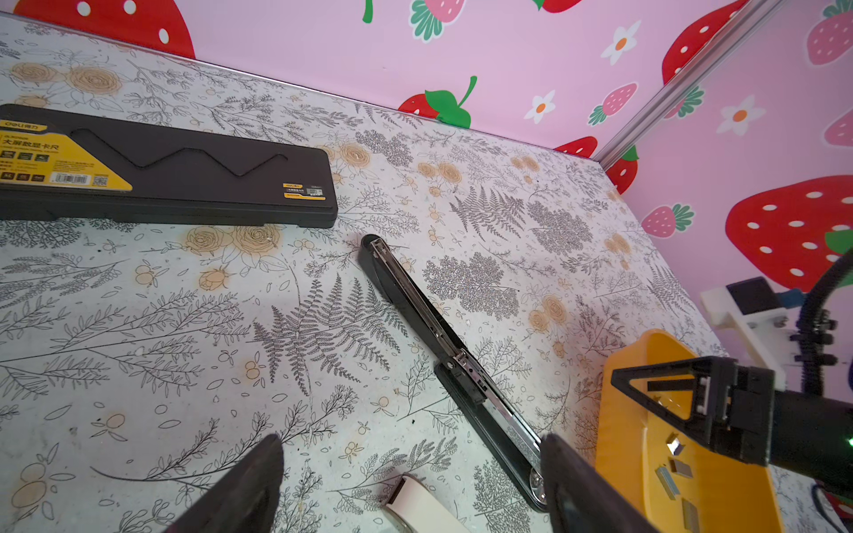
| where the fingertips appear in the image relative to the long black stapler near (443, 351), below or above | below |
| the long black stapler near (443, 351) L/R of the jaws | right |
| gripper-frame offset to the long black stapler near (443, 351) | right 0.030 m, then down 0.091 m, then forward 0.157 m |
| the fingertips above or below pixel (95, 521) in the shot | above |
